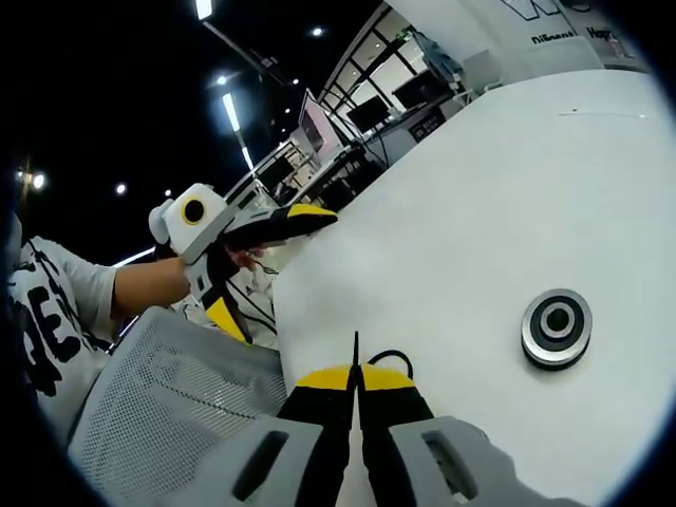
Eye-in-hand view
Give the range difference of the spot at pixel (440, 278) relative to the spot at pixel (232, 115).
-225.1cm
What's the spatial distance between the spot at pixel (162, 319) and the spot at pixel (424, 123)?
213.4cm
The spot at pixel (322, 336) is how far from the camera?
23.2cm
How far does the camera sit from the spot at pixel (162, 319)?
19.4cm
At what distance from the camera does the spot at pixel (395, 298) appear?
20.1cm
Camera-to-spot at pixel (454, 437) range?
4.3cm
